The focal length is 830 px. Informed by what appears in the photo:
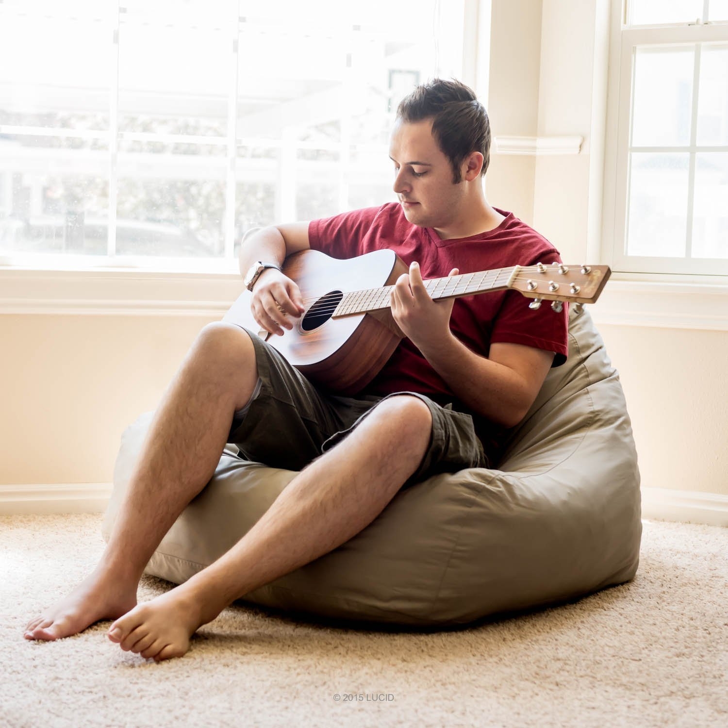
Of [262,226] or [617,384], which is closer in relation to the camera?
[617,384]

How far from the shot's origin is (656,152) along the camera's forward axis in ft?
8.50

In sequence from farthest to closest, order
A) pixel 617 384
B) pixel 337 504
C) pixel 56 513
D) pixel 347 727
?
pixel 56 513 > pixel 617 384 > pixel 337 504 > pixel 347 727

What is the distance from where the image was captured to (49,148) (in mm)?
2498

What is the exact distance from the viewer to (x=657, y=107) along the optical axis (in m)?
2.58

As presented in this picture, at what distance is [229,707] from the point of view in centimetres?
114

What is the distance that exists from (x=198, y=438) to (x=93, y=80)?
150 centimetres

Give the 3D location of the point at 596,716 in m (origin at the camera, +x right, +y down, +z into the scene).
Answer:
(0.33, 0.50, 1.17)

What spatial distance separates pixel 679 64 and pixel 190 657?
226 centimetres

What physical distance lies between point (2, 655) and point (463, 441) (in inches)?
33.5

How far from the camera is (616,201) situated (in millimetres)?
2617

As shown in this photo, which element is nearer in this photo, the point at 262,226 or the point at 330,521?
the point at 330,521

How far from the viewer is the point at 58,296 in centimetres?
237

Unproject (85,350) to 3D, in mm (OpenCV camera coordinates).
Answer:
(-810, -39, 2404)

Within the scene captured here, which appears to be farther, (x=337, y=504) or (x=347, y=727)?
(x=337, y=504)

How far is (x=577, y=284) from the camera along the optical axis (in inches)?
53.1

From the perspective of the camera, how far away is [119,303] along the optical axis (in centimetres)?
241

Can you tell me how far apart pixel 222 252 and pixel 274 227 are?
0.48m

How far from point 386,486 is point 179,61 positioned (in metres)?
1.73

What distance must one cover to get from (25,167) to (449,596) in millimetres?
1854

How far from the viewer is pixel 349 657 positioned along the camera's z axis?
1339 millimetres

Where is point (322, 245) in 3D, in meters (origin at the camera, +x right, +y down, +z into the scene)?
(-0.11, -0.31, 2.15)

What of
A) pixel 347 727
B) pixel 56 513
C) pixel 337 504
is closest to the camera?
pixel 347 727
